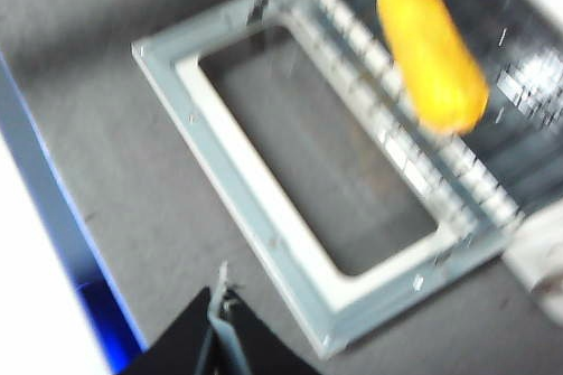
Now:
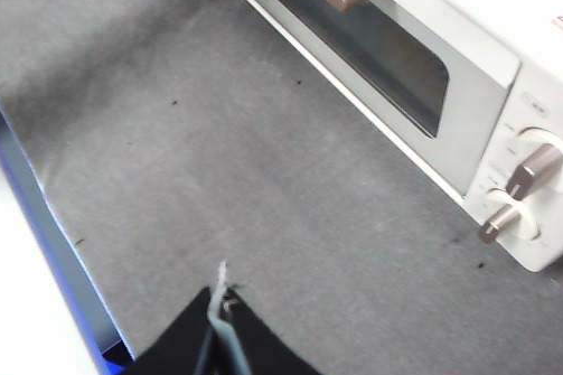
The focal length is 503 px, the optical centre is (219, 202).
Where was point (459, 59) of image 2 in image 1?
out of view
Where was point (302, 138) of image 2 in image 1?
[340, 150]
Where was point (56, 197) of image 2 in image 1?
[64, 163]
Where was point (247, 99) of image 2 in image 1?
[287, 98]
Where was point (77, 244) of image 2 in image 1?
[87, 220]
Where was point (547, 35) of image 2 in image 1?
out of view
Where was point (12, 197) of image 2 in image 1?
[8, 153]
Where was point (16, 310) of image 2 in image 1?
[7, 284]
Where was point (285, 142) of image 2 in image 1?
[323, 152]
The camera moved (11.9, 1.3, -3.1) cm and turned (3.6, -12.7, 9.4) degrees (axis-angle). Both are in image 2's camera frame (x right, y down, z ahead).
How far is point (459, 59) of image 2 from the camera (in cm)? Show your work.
Same point in image 1: out of view, so can't triangulate
Estimated depth ~ 24.1 cm
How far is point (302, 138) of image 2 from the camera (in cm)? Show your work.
Same point in image 1: (340, 150)
Lens distortion: small
Without the rotation = (340, 150) rotated by (-3.6, 12.7, -9.4) degrees = (456, 149)
Disparity in x = 456 - 302 = 154 px
Pixels from centre = 456 - 219 = 237 px
Depth = (focal length * move right - pixels from centre * move ahead) / disparity = (503 * 11.9 - 237 * (-3.1)) / 154 = (5985.7 - (-734.7)) / 154 = 6720.4 / 154 = 43.6 cm
